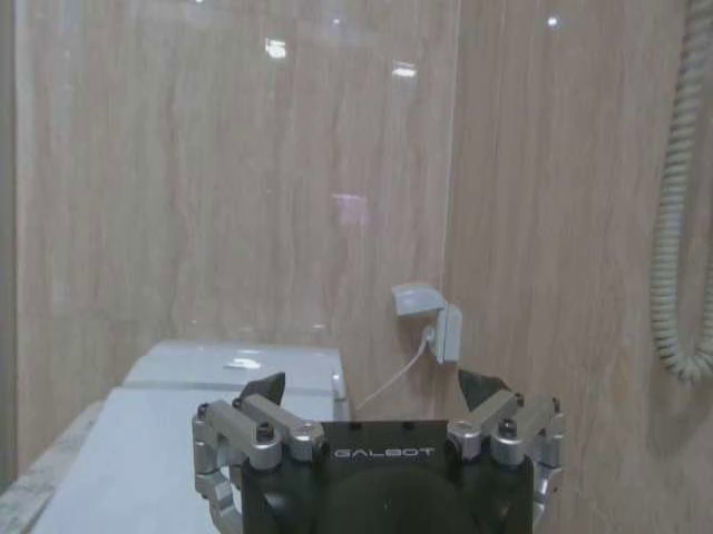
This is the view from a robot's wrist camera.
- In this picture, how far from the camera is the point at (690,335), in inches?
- ~11 inches.
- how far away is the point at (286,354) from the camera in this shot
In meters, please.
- ~0.75 meters.
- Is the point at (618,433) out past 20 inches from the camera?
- No.
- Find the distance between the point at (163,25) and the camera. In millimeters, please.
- ~841 millimeters.
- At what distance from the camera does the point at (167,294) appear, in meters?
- ~0.87 meters.
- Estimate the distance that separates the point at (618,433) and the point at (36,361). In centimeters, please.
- ~113 centimeters.
